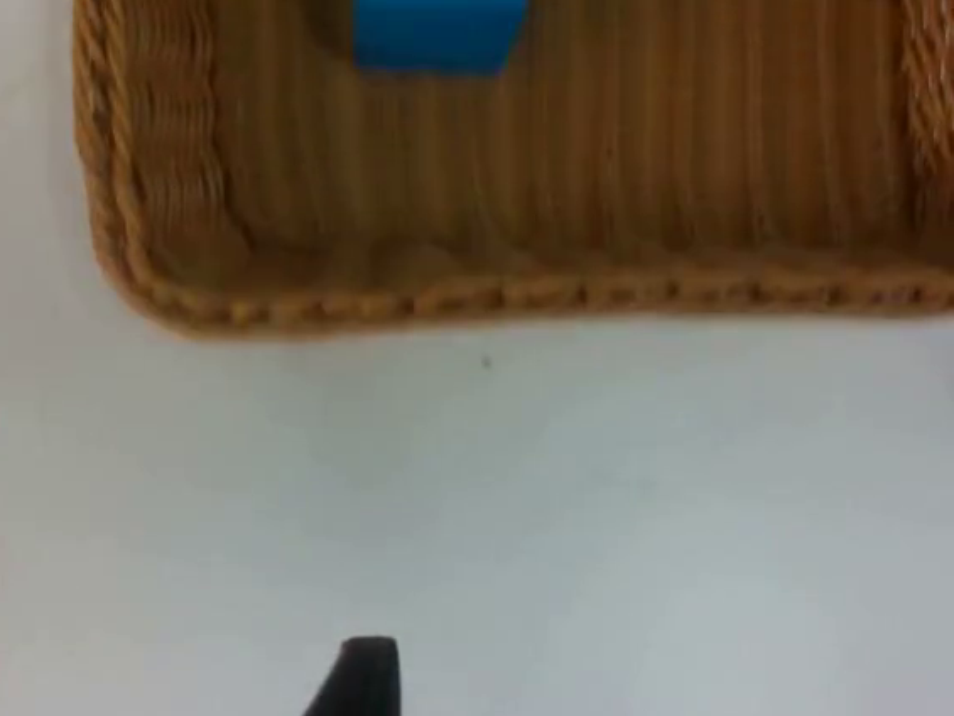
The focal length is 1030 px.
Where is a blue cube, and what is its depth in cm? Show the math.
Position in the image: (438, 31)
Edges: (353, 35), (519, 35)
Span in the image = 519 - 353 = 166 px
Physical span ~ 5.0 cm
Depth = focal length * physical span / span in the image = 1030 * 5.0 / 166 = 31.0 cm
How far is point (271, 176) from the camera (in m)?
0.35
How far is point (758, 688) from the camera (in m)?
0.36
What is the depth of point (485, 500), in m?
0.36
